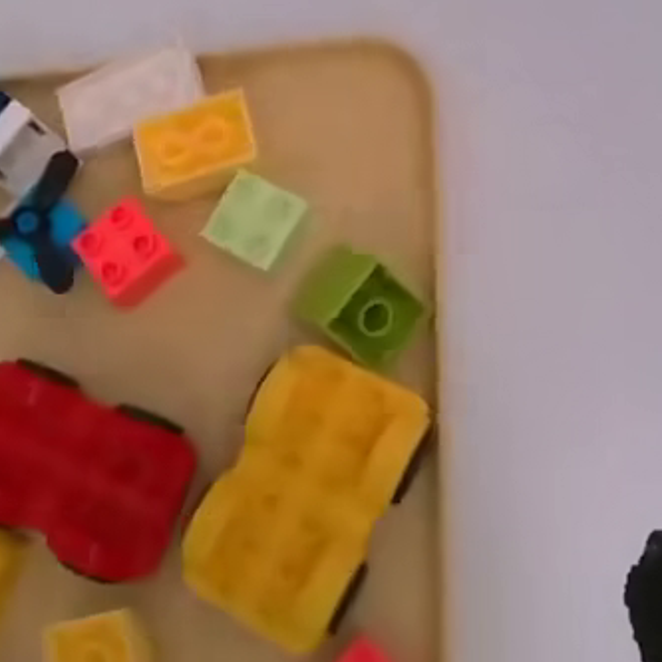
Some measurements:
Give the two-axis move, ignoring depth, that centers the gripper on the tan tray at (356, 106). 47 mm right and 1 mm up should do it.
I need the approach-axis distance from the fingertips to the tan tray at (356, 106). 251 mm more.
